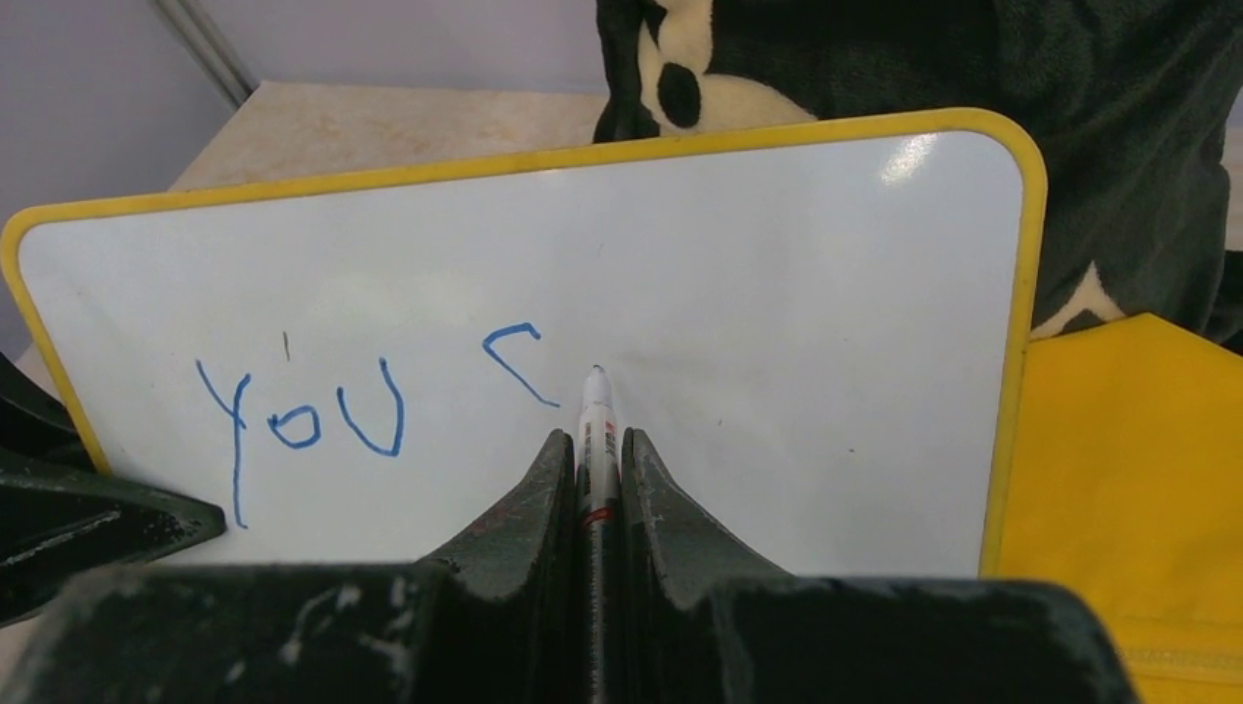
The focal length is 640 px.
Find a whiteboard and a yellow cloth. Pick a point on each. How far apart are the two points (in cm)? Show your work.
Whiteboard: at (326, 341), depth ≈ 22.5 cm
Yellow cloth: at (1125, 506), depth ≈ 29.2 cm
Gap across the image ≈ 34.8 cm
Depth gap = 29.2 - 22.5 = 6.7 cm
Straight-line distance = √(gap across the image² + depth gap²) = √(34.8² + 6.7²) = 35.4 cm
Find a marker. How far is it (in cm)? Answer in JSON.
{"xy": [592, 458], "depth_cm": 11.9}
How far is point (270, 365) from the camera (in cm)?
23.1
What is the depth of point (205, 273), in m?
0.220
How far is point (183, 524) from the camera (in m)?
0.256
